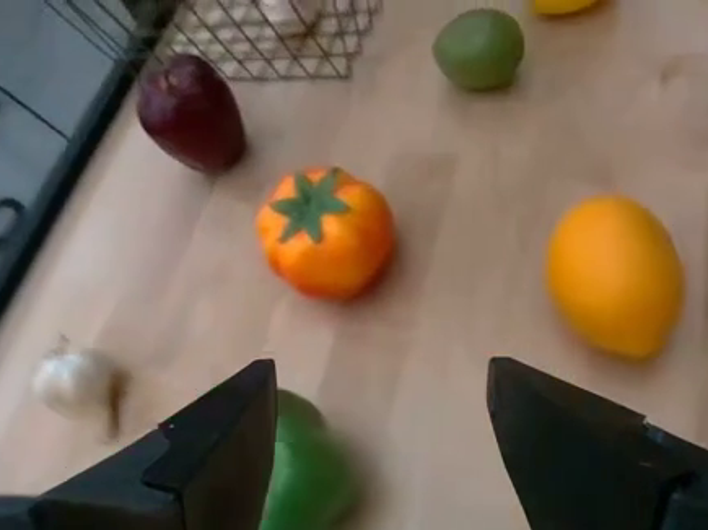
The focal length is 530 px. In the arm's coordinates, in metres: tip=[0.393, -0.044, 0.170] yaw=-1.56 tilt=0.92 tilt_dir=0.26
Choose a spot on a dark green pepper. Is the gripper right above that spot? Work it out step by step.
Dark green pepper: at (303, 478)
Where the gripper would land: (467, 512)
Offset right in the picture ≈ -0.059 m
Offset up in the picture ≈ 0.007 m
Picture right, in the arm's axes = (cos(yaw), sin(yaw)) = (cos(-1.56), sin(-1.56)) = (0.011, -1.000)
Picture up, in the arm's axes = (-sin(yaw), cos(yaw)) = (1.000, 0.011)
Move = offset right × picture right + offset up × picture up = -0.059 × (0.011, -1.000) + 0.007 × (1.000, 0.011) = (0.006, 0.059) m
Goal = tip + move = (0.393, -0.044) + (0.006, 0.059) = (0.399, 0.015) m
Length of the move = √(0.006² + 0.059²) = 0.059 m
Lined up (within 0.02 m)? 0.059 ≥ 0.02, so no
